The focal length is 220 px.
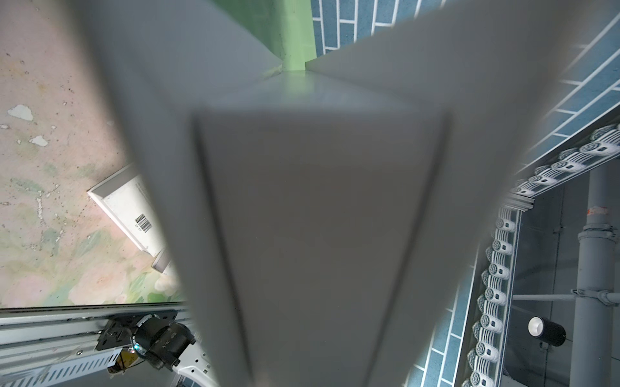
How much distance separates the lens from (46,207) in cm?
33.2

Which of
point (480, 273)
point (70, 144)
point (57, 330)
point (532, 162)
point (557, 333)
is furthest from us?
point (557, 333)

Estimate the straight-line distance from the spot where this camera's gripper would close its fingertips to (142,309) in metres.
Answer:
0.626

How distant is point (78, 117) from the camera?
0.336 meters

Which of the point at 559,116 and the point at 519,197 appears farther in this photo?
the point at 519,197

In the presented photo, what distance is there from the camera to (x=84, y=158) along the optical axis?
1.170 ft

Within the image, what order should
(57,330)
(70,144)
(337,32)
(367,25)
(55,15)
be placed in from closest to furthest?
(55,15)
(70,144)
(57,330)
(367,25)
(337,32)

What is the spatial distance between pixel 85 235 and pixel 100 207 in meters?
0.052

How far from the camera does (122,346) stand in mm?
510

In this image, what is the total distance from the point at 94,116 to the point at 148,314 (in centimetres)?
45.4

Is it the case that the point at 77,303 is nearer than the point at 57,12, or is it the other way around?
the point at 57,12

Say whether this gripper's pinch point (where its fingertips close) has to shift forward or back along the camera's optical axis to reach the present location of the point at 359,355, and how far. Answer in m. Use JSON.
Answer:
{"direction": "back", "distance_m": 0.036}

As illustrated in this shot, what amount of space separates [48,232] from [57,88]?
0.205m

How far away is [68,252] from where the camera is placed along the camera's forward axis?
37.4 centimetres

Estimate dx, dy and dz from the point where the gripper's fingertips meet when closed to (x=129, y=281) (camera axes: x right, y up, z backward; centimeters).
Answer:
(-39.1, -9.7, -40.0)

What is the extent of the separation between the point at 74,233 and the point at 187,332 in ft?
1.000

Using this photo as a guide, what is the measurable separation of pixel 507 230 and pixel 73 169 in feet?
3.750

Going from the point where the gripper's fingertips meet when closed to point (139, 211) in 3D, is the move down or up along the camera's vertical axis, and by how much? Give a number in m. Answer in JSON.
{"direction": "up", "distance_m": 0.052}

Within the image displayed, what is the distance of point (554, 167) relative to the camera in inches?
23.42

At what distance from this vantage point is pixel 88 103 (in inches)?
13.41

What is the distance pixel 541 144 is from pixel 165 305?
1.088 metres

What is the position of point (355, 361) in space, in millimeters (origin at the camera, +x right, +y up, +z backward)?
(15, -38, -58)

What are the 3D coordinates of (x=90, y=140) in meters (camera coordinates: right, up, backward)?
(-0.346, 0.111, -0.357)

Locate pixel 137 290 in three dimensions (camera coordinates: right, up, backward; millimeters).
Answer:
(-394, -175, -520)

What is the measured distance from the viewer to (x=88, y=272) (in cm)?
41.1

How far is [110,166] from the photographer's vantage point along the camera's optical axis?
0.394 metres

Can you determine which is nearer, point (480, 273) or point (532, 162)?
point (532, 162)
